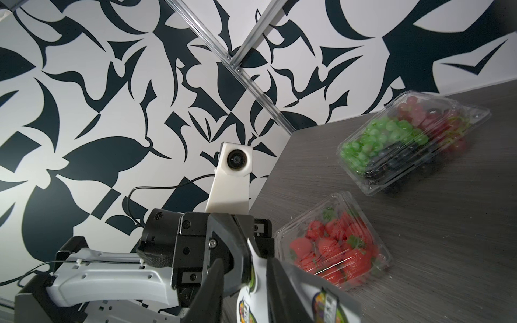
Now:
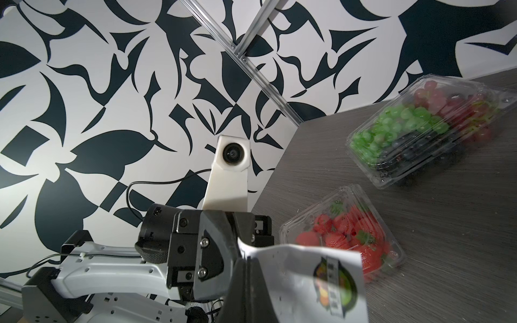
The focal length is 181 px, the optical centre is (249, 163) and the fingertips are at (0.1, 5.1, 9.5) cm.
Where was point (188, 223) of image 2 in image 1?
[190, 225]
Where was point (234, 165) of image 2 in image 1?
[238, 170]
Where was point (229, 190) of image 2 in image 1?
[232, 194]
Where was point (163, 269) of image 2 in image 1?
[162, 274]
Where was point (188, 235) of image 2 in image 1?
[193, 237]
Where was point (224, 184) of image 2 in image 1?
[227, 188]
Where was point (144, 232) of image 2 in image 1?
[145, 237]
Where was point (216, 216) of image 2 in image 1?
[223, 218]
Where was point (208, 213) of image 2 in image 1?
[215, 216]
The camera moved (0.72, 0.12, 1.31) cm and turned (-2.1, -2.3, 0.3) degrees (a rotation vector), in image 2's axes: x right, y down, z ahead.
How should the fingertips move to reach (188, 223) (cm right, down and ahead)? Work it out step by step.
Same point in image 1: (190, 225)
Lens distortion: small, but non-square pixels can throw off triangulation
Depth by eye ≈ 16.4 cm
Right of the camera ≈ -5.5 cm
Down from the camera ≈ 5.1 cm
From the fingertips = (right, down, depth) - fingertips = (-5.5, 5.1, 16.4) - (0.1, 5.1, 9.5) = (-5.6, 0.0, 6.9) cm
Would closing now pinch that exact spot? no
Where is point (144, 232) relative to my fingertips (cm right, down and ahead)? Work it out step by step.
Same point in image 1: (145, 237)
Lens distortion: small
Corrected for the turn = (145, 237) rotated by (2.1, 2.3, -0.3) degrees = (156, 228)
Disparity in x = 156 - 144 = 12 px
Pixels from centre = 156 - 249 = -93 px
Depth = (focal length × move right - pixels from centre × move ahead) / disparity = (181 × 0.72 - (-93) × 1.31) / 12 = (130.32 - (-121.83)) / 12 = 252.15 / 12 = 21.0 cm
Right of the camera ≈ -12.2 cm
Down from the camera ≈ 7.5 cm
From the fingertips = (right, down, depth) - fingertips = (-12.2, 7.5, 21.0) - (0.1, 5.1, 9.5) = (-12.3, 2.4, 11.5) cm
Would closing now pinch that exact spot? no
